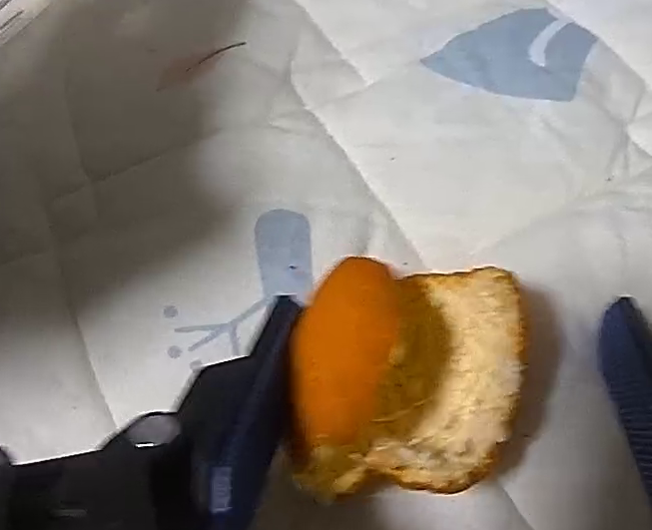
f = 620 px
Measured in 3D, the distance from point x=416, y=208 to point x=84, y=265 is 8.6 centimeters.
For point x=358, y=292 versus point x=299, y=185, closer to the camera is point x=358, y=292.
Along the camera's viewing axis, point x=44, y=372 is 13.9 centimeters out.
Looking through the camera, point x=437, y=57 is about 16.2 centimeters away.
